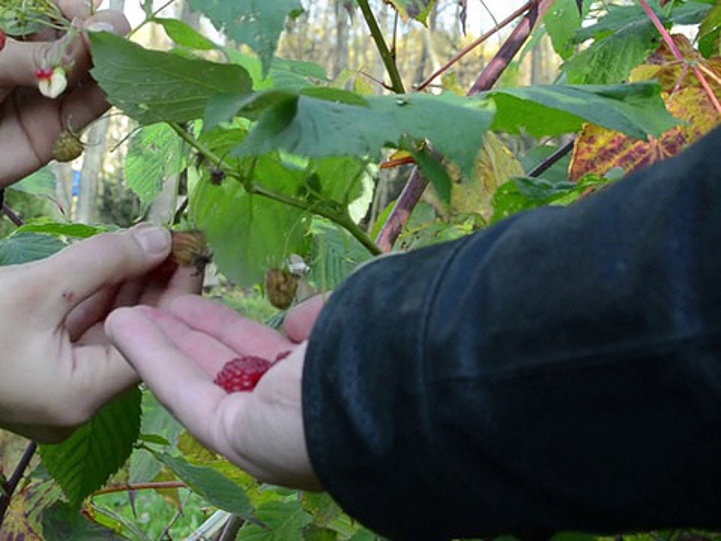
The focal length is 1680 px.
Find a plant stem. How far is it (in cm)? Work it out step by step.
Position in the image: (274, 194)
Edge pixels: (167, 123), (379, 248)
Size in pixels = sqrt((379 - 167)^2 + (248 - 123)^2) = 246 px
True size: about 10.7 cm
Distance from the camera = focal length * true size / size in pixels = 1680 * 10.7 / 246 = 73.1 cm
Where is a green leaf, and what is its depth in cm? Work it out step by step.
Position in the image: (373, 126)
Edge pixels: (208, 120), (490, 123)
Size in pixels = sqrt((490 - 208)^2 + (123 - 120)^2) = 282 px
True size: about 10.6 cm
Distance from the camera = focal length * true size / size in pixels = 1680 * 10.6 / 282 = 63.1 cm
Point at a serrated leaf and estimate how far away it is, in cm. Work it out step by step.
Position in the image: (582, 108)
Edge pixels: (479, 98), (676, 119)
Size in pixels = sqrt((676 - 479)^2 + (119 - 98)^2) = 198 px
True size: about 8.9 cm
Distance from the camera = focal length * true size / size in pixels = 1680 * 8.9 / 198 = 75.5 cm
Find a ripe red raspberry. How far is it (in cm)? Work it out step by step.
Position in the image: (242, 373)
Edge pixels: (214, 382), (272, 362)
Size in pixels = sqrt((272 - 214)^2 + (382 - 362)^2) = 61 px
True size: about 2.5 cm
Distance from the camera = focal length * true size / size in pixels = 1680 * 2.5 / 61 = 68.9 cm
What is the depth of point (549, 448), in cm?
56.7
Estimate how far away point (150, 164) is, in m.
0.942
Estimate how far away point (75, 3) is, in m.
0.756
